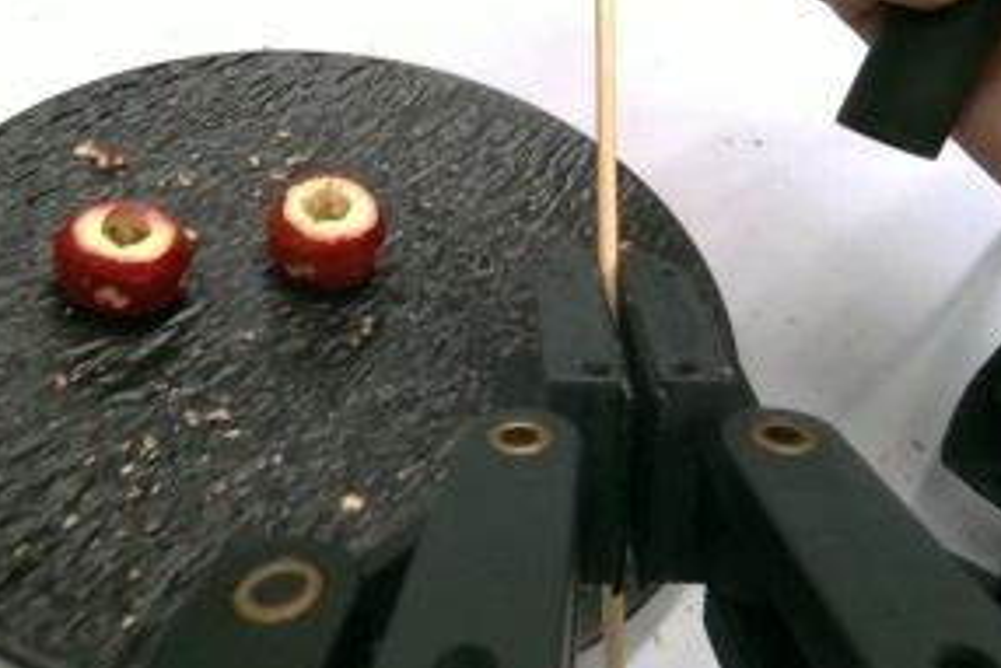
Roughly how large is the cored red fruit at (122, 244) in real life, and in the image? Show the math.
True size ≈ 2.7 cm
Endpoints: (122, 204), (122, 316)
Size in pixels = 316 - 204 = 112 px
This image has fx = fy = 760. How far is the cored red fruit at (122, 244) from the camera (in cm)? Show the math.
Distance from the camera = focal length · true size / size in pixels = 760 · 2.7 / 112 = 18.3 cm
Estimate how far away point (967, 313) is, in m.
0.285
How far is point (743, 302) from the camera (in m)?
0.259
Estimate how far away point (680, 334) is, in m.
0.085
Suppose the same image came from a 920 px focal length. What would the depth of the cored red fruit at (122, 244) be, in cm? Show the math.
Distance from the camera = focal length · true size / size in pixels = 920 · 2.7 / 112 = 22.2 cm
